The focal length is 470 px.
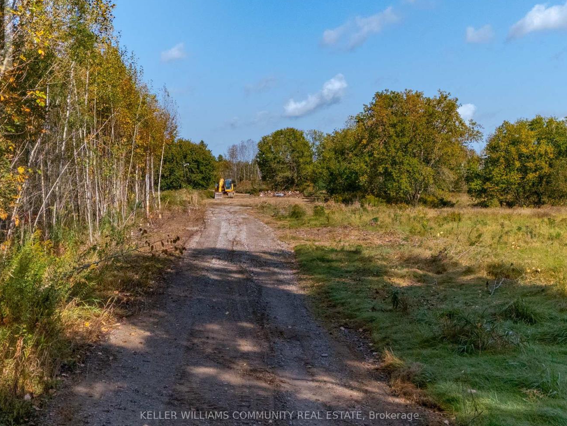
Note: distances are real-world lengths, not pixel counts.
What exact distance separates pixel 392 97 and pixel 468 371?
32.4m

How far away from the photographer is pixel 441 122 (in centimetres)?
3529

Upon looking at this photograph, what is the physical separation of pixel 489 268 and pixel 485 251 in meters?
2.30

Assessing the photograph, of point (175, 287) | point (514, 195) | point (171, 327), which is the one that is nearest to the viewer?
point (171, 327)

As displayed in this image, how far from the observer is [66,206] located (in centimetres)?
1417

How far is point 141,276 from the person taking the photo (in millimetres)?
10135

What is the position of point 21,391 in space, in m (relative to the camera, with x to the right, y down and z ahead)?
(-2.53, 1.72, 4.55)

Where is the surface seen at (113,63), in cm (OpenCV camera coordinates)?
(-619, -544, 1705)

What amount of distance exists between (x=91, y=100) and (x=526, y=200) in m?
31.0

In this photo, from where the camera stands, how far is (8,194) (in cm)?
668

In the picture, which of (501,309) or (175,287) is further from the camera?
(175,287)

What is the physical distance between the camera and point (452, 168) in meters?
36.7

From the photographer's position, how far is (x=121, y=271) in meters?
10.2

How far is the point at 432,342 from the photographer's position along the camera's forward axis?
6711 millimetres

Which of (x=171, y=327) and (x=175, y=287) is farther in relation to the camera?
(x=175, y=287)

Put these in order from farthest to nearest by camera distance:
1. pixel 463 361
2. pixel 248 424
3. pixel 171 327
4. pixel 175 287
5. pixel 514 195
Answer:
pixel 514 195, pixel 175 287, pixel 171 327, pixel 463 361, pixel 248 424

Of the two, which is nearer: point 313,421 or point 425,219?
point 313,421

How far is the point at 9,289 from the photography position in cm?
613

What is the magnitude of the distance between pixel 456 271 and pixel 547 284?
78.8 inches

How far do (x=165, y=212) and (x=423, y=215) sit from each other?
1543 cm

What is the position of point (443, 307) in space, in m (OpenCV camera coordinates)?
(2.81, 1.65, 8.34)

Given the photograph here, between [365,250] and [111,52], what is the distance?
11635 mm

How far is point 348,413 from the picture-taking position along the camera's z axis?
15.7 ft
